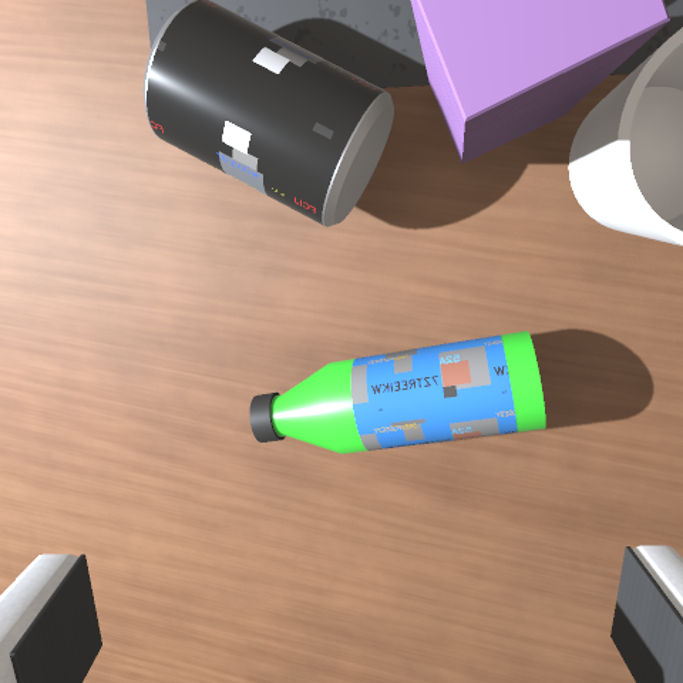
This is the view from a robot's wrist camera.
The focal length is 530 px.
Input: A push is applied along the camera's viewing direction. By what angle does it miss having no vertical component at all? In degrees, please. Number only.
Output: 72
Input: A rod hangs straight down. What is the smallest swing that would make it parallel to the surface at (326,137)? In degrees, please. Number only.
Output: 84
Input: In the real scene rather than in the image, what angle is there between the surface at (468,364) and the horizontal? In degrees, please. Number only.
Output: 46
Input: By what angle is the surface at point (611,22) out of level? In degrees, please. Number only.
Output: 0
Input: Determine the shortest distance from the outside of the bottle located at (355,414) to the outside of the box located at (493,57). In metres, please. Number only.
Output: 0.097
